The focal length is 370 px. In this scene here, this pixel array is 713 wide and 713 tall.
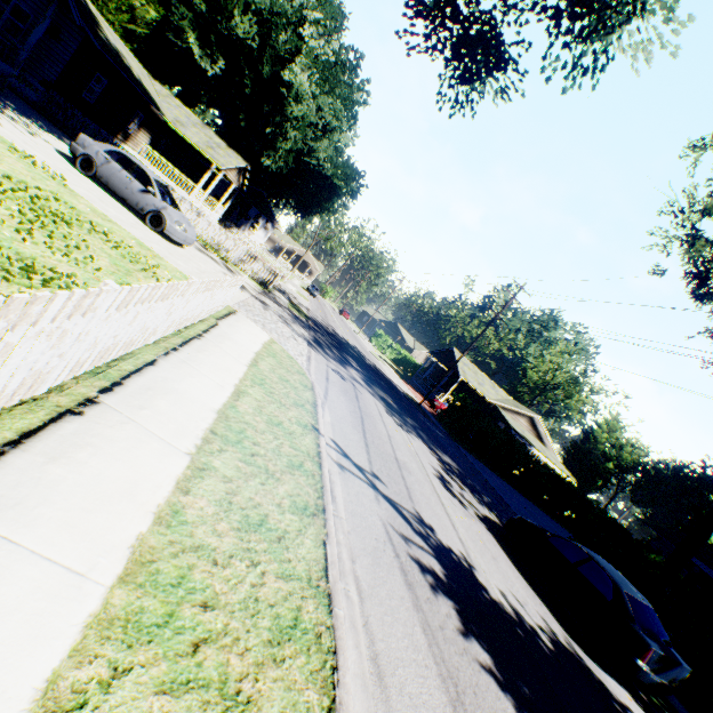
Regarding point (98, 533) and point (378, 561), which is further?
point (378, 561)

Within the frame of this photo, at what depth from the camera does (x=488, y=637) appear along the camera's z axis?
558 centimetres

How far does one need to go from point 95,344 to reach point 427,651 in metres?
5.06

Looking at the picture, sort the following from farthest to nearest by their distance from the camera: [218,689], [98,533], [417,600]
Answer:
[417,600] → [98,533] → [218,689]

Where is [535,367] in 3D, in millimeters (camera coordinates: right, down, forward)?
(37036, 2291, 75857)

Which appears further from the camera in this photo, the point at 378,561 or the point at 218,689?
the point at 378,561

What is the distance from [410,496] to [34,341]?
780cm

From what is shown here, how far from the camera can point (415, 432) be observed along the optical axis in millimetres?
16860

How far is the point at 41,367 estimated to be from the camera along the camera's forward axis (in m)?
3.04

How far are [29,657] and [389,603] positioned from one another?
374 centimetres

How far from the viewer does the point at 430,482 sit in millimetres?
11005

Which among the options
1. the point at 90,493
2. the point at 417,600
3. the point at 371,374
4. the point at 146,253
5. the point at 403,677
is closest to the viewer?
the point at 90,493

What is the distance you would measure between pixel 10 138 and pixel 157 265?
587 centimetres

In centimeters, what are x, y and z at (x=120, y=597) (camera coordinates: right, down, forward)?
(-154, 157, 237)

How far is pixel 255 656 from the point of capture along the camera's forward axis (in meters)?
2.67

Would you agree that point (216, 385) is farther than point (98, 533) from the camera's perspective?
Yes

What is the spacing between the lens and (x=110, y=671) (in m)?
2.02

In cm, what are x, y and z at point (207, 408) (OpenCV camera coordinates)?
(-214, 75, 522)

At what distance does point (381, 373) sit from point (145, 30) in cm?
3428

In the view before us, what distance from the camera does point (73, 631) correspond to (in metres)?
2.06

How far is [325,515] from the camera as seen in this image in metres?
5.00

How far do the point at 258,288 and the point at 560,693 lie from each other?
1979cm

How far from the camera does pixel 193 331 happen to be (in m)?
7.39
